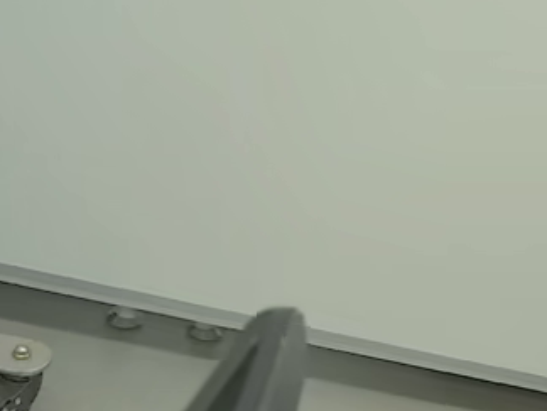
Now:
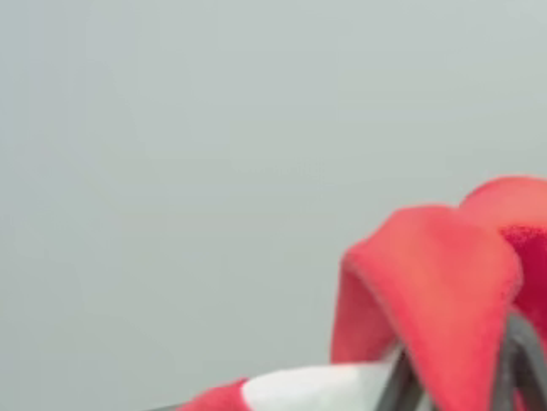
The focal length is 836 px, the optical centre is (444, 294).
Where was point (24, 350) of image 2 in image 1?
[282, 248]
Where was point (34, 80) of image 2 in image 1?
[392, 34]
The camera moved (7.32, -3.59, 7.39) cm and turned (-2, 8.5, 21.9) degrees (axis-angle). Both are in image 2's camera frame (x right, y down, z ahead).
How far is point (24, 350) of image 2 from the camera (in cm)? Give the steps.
In image 1: (282, 248)
Lens distortion: small
Corrected for the turn = (282, 248) rotated by (2, -8.5, -21.9) degrees = (140, 308)
Parallax in x = 140 − 24 = 116 px
Pixels from centre = 140 − 444 = -304 px
Depth = (focal length × move right − pixels from centre × move ahead) ÷ parallax = (836 × 7.32 − (-304) × 7.39) ÷ 116 = (6119.52 − (-2246.56)) ÷ 116 = 8366.08 ÷ 116 = 72.1 cm
